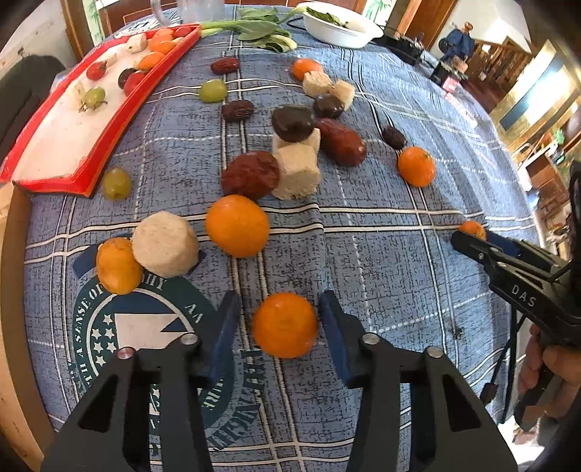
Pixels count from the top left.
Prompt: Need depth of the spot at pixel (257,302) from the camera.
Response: approx. 5.1in

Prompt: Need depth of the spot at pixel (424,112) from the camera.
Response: approx. 8.8in

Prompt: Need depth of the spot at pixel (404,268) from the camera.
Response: approx. 5.7in

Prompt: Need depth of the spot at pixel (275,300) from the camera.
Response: approx. 4.5in

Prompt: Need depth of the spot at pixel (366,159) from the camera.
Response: approx. 6.8in

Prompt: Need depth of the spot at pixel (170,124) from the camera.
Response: approx. 6.2in

